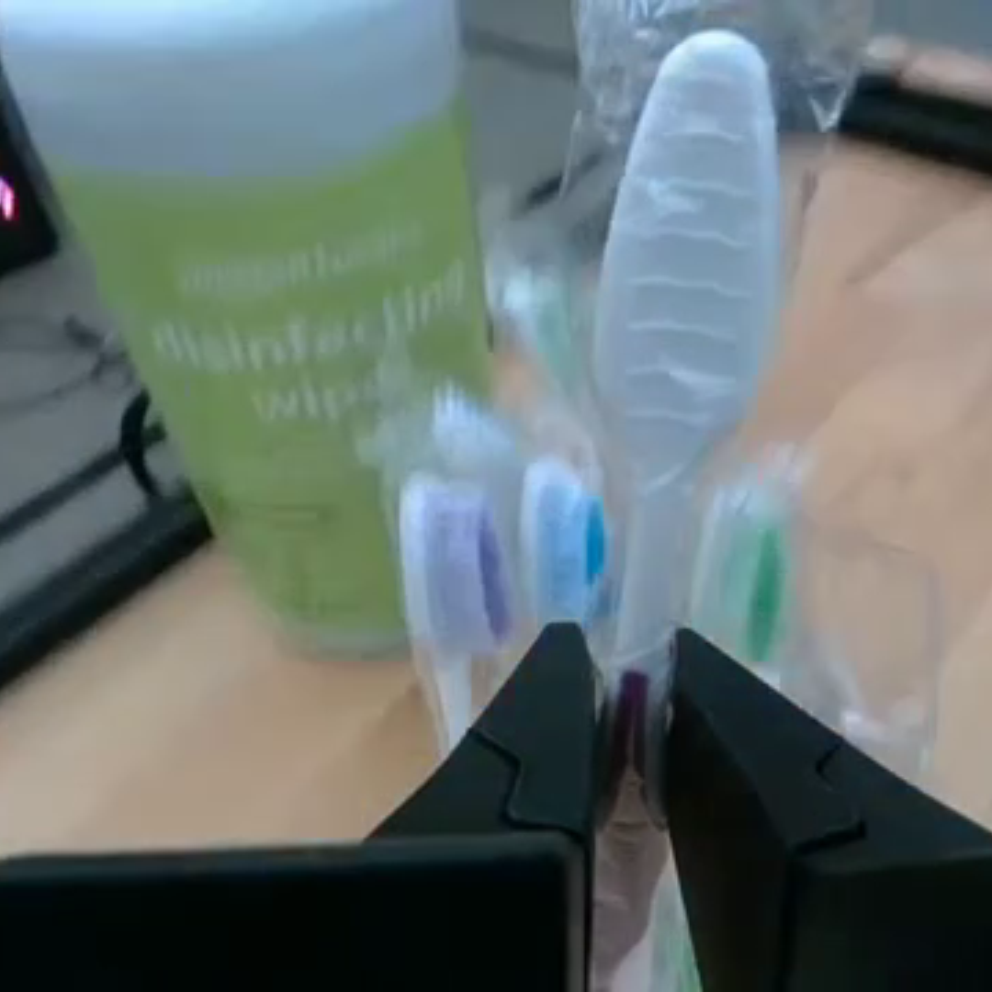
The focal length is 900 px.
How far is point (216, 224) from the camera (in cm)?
19.8
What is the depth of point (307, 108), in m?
0.186
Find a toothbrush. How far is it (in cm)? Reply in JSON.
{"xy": [693, 249], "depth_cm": 9.4}
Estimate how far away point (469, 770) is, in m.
0.070
